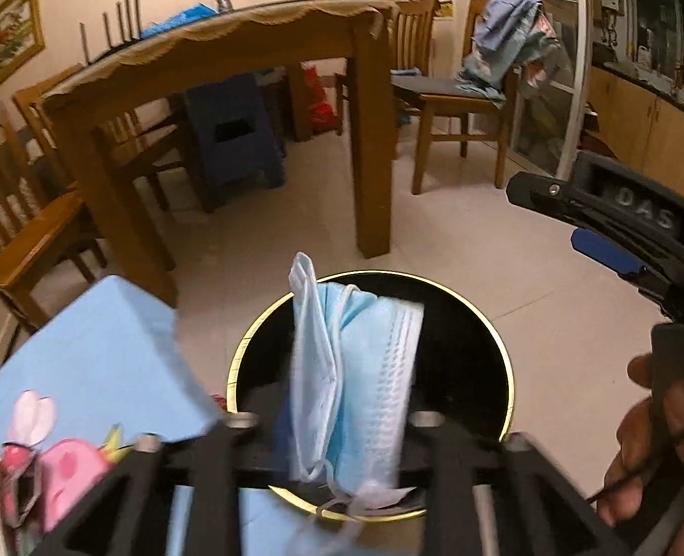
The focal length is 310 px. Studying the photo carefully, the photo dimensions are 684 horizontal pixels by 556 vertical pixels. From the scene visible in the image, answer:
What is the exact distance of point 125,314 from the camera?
0.260 metres

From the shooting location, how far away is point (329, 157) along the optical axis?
5.250 feet

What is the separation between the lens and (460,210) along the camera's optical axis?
1.158 metres

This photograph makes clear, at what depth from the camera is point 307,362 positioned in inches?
3.55

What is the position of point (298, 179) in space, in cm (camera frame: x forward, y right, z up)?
(144.5, -20.6, 48.1)

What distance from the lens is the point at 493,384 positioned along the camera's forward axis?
0.859 feet

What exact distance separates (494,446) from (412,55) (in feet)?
6.516

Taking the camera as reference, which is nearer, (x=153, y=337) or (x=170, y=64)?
(x=153, y=337)

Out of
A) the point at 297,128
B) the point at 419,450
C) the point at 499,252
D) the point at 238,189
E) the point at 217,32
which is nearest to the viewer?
the point at 419,450

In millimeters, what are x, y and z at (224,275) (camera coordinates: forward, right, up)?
(1025, -407, 11)

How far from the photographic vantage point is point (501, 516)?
0.052m

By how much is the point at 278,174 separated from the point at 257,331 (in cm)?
120.2

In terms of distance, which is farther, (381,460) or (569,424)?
(569,424)

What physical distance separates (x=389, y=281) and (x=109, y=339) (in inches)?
11.66

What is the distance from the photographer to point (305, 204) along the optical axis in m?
1.278

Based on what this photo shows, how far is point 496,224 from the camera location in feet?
3.560

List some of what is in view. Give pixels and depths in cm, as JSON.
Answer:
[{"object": "black gold-rimmed bin", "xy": [505, 366], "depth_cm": 24.8}]

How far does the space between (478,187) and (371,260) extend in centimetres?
69.7
